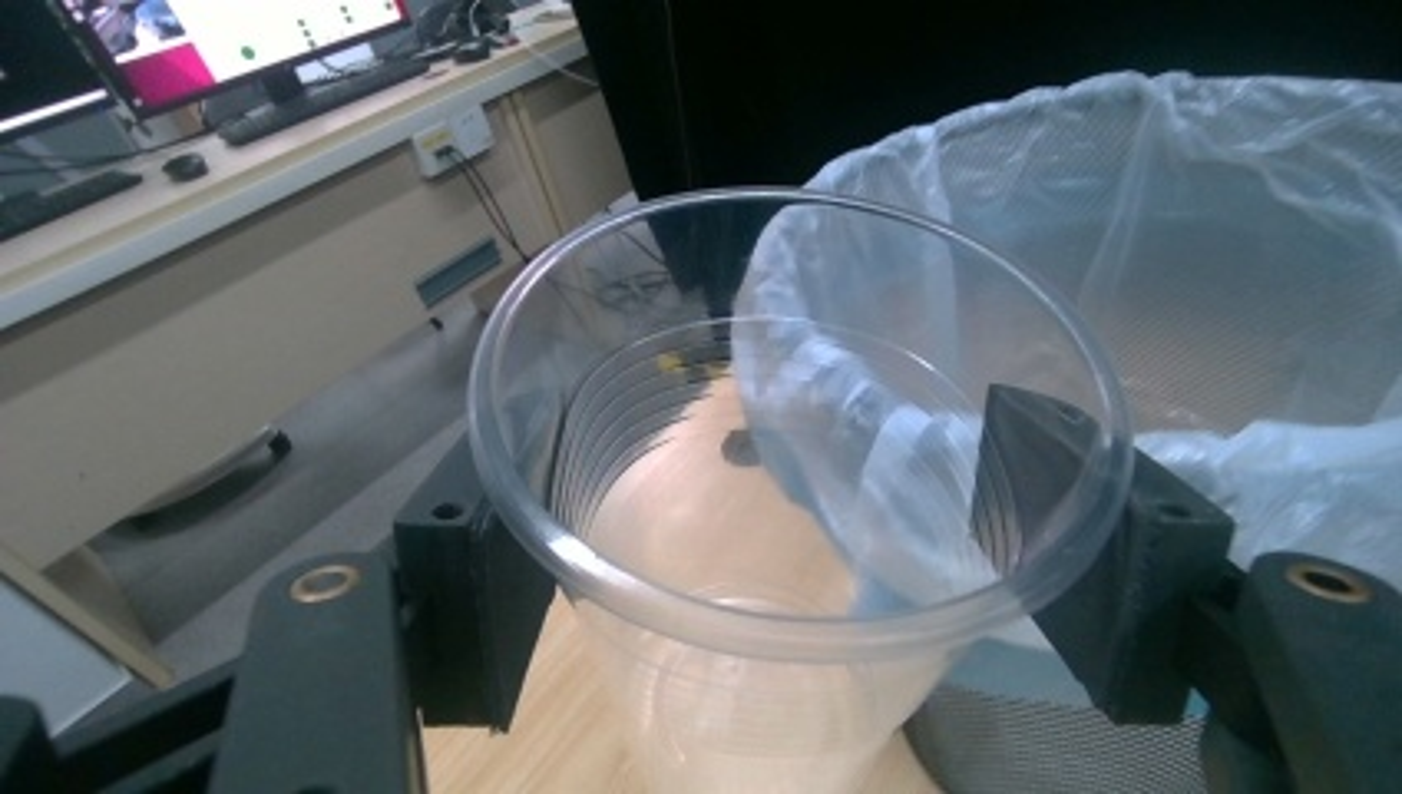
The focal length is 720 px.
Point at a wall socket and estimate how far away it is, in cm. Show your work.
Location: (464, 130)
Endpoints: (419, 158), (487, 124)
Span in pixels = √((487 - 419)² + (158 - 124)²) = 76 px
Real span ≈ 16.1 cm
Depth = focal length × real span / span in pixels = 720 × 16.1 / 76 = 152.5 cm
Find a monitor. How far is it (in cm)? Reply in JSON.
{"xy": [51, 87], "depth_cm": 130.4}
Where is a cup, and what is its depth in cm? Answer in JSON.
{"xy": [732, 378], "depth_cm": 15.7}
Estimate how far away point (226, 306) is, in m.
1.26
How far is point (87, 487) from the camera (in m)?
1.20
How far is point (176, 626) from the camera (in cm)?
145.5
